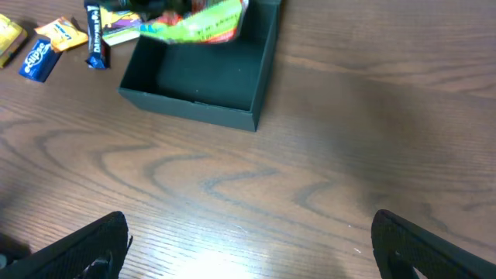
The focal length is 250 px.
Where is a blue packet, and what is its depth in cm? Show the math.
Location: (42, 57)
Edges: (29, 78), (50, 44)
Apparent span = sqrt((50 - 29)^2 + (78 - 44)^2) = 40 px
Actual span ≈ 7.1 cm
Distance = focal length * actual span / apparent span = 250 * 7.1 / 40 = 44.4 cm
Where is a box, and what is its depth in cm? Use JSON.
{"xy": [200, 82], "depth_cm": 43.2}
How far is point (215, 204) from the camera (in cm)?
37.2
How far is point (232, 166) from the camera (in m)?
0.386
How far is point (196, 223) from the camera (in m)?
0.366
